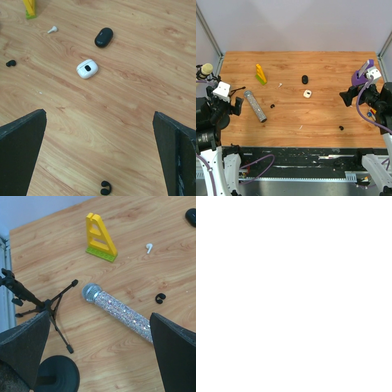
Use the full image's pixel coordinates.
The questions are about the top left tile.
the black earbud @ column 105, row 187 camera depth ... 37.4 centimetres
the black earbud @ column 105, row 187 left-right offset ... 0.6 centimetres right
